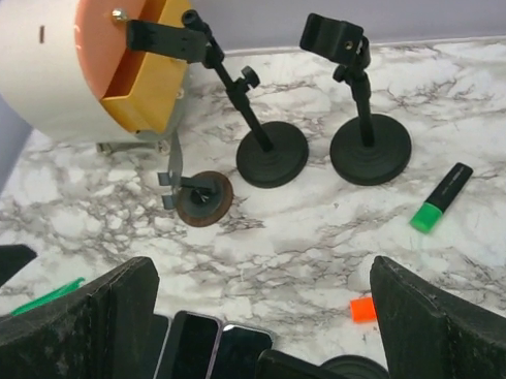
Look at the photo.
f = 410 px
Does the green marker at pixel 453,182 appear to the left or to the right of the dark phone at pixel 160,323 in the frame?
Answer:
right
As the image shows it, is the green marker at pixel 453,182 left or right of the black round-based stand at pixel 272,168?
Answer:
right
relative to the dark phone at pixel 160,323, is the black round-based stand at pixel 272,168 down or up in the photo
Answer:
up
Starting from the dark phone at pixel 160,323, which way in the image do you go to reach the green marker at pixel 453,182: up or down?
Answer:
up
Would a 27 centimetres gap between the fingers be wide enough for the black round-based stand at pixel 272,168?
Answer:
Yes
